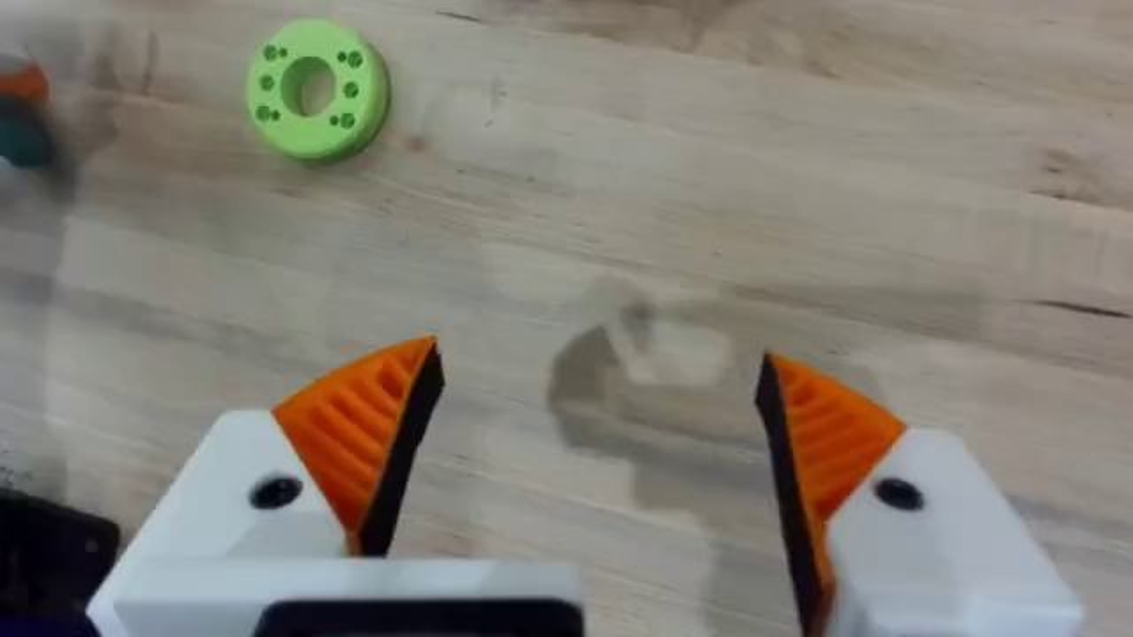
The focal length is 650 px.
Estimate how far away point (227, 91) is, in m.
0.44
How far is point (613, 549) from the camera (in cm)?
39.9
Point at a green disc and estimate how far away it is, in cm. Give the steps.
Location: (312, 46)
Endpoints: (268, 42), (367, 141)
Apparent span = √((367 − 268)² + (141 − 42)²) = 140 px
Actual span ≈ 9.0 cm
Depth = focal length × actual span / apparent span = 650 × 9.0 / 140 = 41.8 cm
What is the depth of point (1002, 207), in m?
0.37
